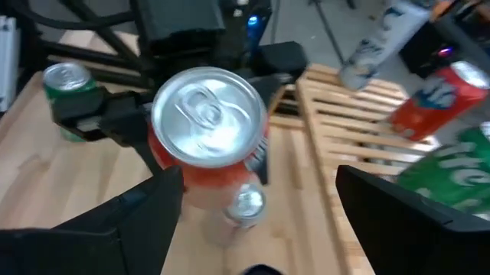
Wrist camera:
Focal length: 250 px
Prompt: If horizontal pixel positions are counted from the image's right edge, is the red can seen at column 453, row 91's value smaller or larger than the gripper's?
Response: Smaller.

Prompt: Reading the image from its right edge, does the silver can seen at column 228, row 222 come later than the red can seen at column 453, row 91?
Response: Yes.

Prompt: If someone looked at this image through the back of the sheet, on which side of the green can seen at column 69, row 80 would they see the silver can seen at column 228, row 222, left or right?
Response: Left.

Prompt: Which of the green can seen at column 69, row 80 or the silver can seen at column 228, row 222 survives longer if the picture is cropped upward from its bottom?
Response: The green can.

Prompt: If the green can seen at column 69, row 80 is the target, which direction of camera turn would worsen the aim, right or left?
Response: Right.

